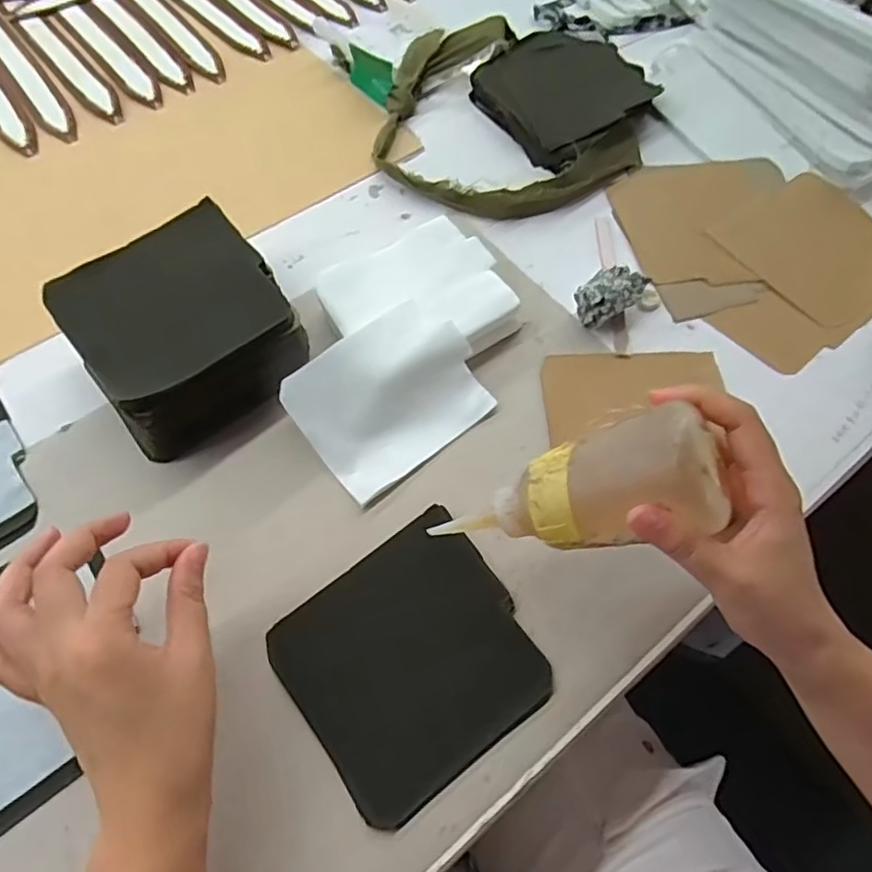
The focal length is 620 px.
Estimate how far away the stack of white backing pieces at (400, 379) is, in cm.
46.0
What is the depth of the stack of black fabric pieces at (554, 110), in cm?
61.2
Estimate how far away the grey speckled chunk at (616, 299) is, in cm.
48.6
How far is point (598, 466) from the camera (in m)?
0.32
